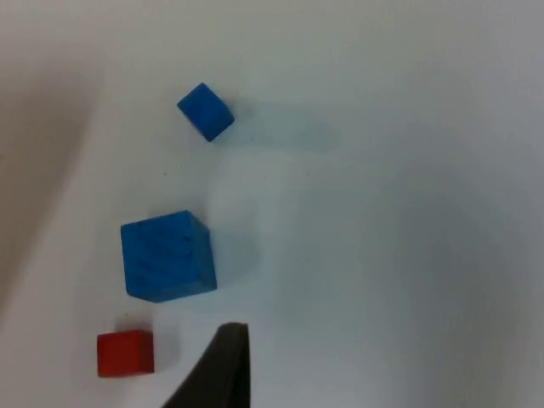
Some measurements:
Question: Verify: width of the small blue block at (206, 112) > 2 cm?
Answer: Yes.

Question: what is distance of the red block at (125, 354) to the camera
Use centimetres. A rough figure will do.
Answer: 35 cm.

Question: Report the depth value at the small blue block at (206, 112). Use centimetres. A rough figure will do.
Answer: 40 cm.

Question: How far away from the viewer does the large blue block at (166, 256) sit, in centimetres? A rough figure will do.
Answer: 35 cm.

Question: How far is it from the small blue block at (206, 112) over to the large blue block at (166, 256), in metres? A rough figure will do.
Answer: 0.12 m.

